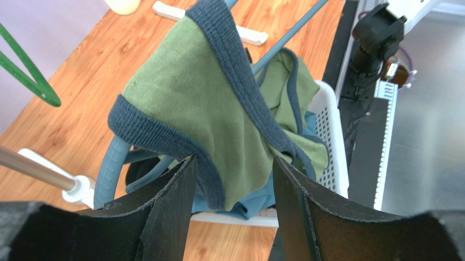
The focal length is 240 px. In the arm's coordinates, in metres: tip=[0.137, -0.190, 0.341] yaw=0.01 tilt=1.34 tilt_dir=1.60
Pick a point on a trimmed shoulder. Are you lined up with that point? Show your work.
Trimmed shoulder: at (213, 108)
Where the gripper would land, going straight down: (239, 178)
Offset right in the picture ~ -0.010 m
Offset up in the picture ~ 0.024 m
Picture right, in the arm's axes = (cos(yaw), sin(yaw)) = (cos(0.01), sin(0.01)) = (1.000, 0.010)
Picture up, in the arm's axes = (-sin(yaw), cos(yaw)) = (-0.010, 1.000)
Move = offset right * picture right + offset up * picture up = -0.010 * (1.000, 0.010) + 0.024 * (-0.010, 1.000) = (-0.010, 0.024) m
Target = tip + move = (0.137, -0.190) + (-0.010, 0.024) = (0.127, -0.166) m
Length of the move = sqrt((-0.010)**2 + 0.024**2) = 0.026 m
Lined up (within 0.02 m)? 0.026 >= 0.02, so no
